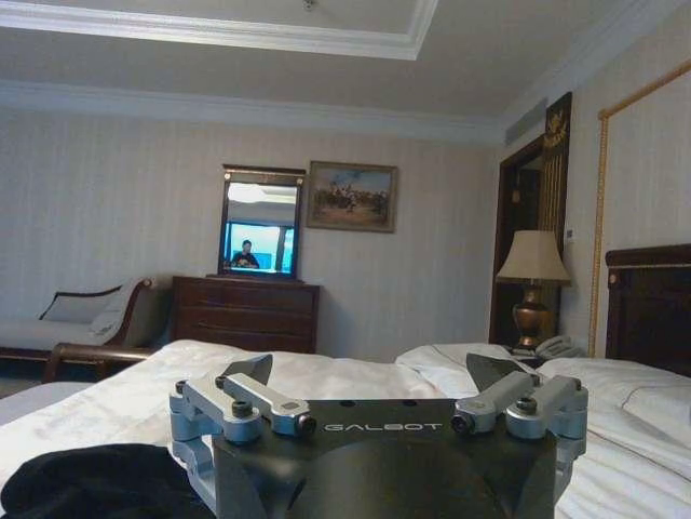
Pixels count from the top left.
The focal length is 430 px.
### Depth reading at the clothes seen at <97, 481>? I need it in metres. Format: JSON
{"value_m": 0.56}

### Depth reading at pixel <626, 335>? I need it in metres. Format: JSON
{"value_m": 1.99}

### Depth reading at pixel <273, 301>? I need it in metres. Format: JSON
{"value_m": 3.32}

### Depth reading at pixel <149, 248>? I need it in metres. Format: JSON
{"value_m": 3.78}

